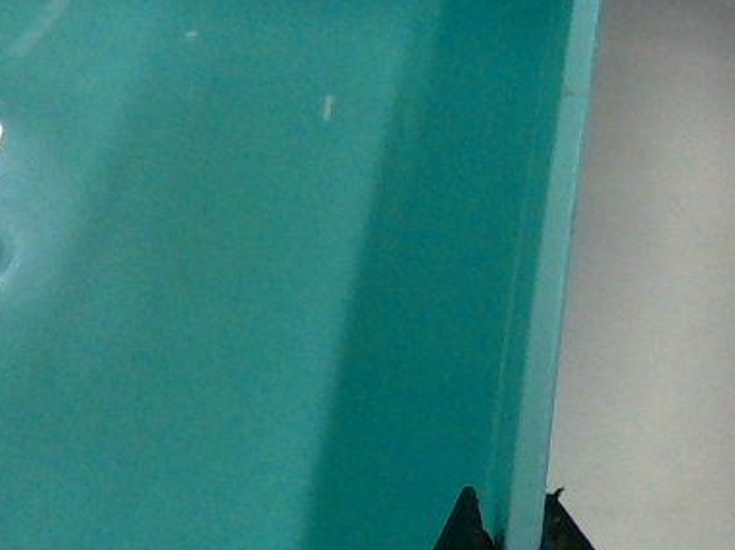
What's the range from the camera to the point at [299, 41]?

~9.1 inches.

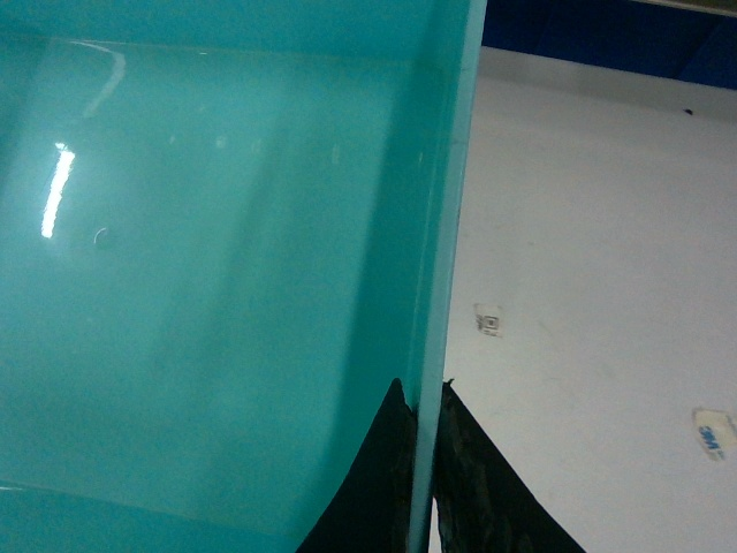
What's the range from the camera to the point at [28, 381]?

~7.8 inches.

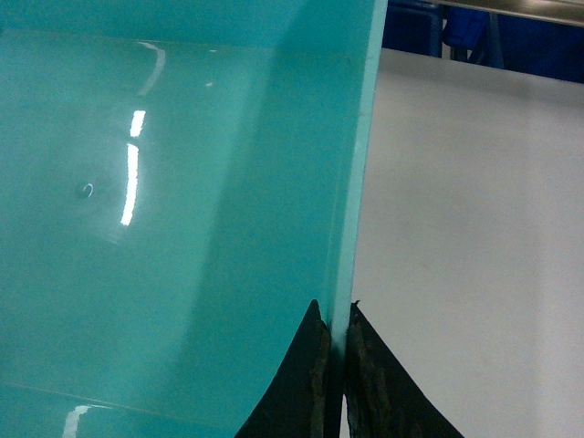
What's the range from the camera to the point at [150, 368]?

~7.3 inches.

